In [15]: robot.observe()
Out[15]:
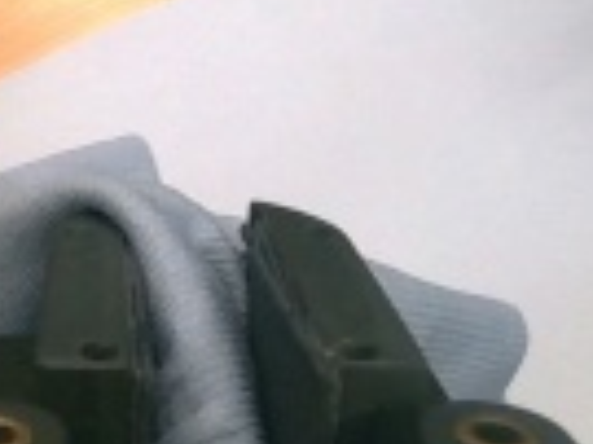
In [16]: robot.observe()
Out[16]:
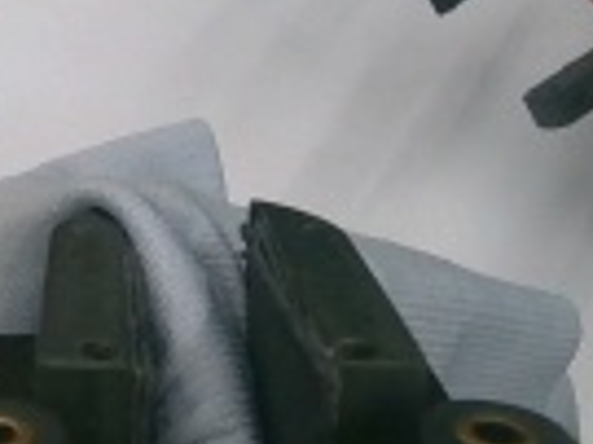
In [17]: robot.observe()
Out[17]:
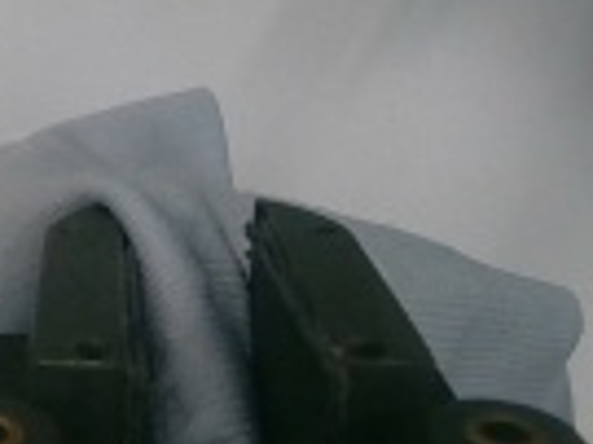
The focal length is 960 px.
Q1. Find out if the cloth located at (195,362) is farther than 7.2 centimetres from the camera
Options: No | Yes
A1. Yes

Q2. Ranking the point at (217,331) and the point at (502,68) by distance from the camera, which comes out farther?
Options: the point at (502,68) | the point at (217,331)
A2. the point at (502,68)

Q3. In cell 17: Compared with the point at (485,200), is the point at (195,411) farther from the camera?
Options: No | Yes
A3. No

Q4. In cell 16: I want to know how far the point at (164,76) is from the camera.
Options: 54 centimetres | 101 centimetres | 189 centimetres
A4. 54 centimetres

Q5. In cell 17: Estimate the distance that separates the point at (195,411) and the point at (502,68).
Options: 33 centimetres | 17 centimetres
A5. 33 centimetres

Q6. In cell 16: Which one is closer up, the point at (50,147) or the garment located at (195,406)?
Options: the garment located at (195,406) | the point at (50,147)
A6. the garment located at (195,406)

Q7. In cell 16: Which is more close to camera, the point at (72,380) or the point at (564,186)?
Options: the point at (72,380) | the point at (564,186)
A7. the point at (72,380)

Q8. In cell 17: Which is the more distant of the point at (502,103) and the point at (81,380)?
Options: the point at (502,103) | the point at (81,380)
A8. the point at (502,103)

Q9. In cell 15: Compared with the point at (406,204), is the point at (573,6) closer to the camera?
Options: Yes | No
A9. No

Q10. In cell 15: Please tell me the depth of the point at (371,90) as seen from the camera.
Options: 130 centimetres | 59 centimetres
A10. 59 centimetres

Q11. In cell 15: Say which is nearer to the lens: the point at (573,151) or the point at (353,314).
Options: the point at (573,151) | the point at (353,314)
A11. the point at (353,314)

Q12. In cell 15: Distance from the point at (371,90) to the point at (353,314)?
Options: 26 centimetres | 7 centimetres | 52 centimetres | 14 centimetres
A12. 52 centimetres

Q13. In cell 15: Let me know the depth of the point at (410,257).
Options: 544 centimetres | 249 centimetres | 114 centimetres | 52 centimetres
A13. 52 centimetres

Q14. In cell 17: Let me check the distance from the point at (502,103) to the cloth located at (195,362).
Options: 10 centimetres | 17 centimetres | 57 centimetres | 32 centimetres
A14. 32 centimetres

